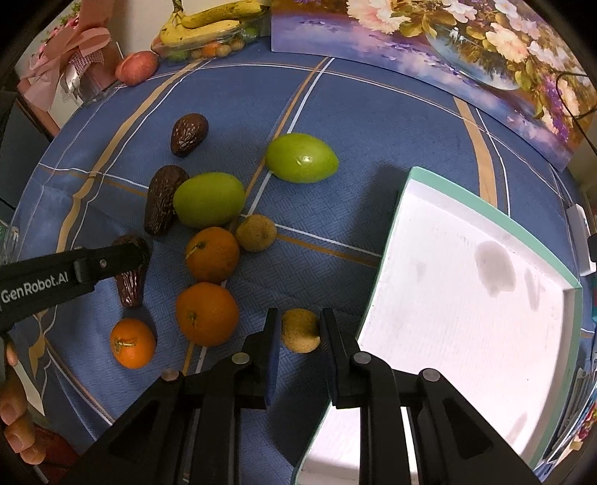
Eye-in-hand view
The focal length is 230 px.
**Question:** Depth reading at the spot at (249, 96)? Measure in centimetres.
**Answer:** 20.6 centimeters

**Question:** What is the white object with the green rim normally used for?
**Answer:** Holding or carrying items

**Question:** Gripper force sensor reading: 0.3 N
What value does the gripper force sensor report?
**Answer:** 0.3 N

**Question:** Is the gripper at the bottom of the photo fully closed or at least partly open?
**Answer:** The gripper is partly open, with a small round object between its jaws.

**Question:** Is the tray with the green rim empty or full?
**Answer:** The tray is empty, apart from a few marks on its surface.

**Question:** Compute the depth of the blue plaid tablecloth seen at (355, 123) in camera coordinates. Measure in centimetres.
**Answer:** 18.7 centimeters

